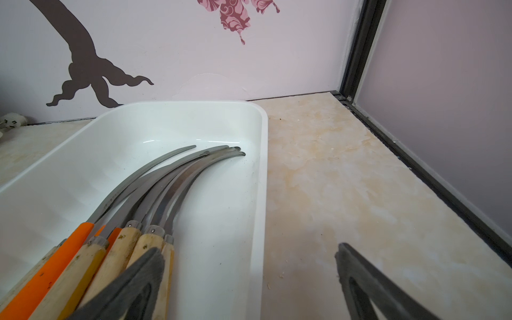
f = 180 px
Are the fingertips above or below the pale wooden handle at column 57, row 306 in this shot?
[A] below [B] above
[B] above
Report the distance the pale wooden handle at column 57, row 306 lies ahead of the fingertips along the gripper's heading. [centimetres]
0.7 centimetres
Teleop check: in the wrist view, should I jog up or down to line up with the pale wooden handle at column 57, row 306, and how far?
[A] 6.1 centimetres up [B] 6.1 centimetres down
[B] 6.1 centimetres down
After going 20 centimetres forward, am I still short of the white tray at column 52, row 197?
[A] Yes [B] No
[B] No
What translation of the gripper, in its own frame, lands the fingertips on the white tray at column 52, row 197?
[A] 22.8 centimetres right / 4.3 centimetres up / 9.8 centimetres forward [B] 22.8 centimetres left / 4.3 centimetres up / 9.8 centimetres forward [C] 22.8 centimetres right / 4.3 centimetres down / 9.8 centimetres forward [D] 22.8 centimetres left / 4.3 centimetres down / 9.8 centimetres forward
[D] 22.8 centimetres left / 4.3 centimetres down / 9.8 centimetres forward
